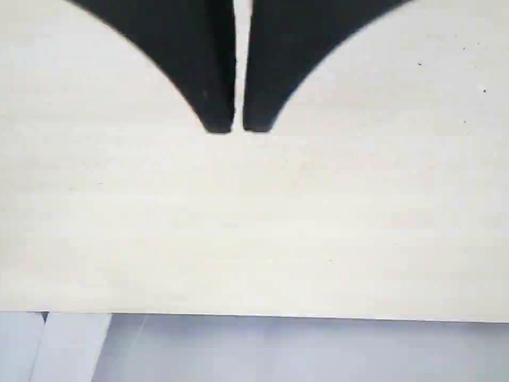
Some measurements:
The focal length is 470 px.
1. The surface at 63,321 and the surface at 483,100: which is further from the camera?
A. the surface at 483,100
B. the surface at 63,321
B
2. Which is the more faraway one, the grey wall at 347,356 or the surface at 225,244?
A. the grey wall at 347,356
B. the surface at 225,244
A
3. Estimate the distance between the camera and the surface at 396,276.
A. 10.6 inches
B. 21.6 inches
B
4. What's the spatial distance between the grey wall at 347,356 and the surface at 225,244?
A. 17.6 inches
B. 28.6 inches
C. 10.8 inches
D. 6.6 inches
C
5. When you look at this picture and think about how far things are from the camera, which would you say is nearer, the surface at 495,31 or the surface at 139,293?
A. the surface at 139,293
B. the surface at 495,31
B
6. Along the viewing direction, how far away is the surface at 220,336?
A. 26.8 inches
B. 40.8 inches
A
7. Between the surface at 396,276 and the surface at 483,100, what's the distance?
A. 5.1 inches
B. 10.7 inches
B
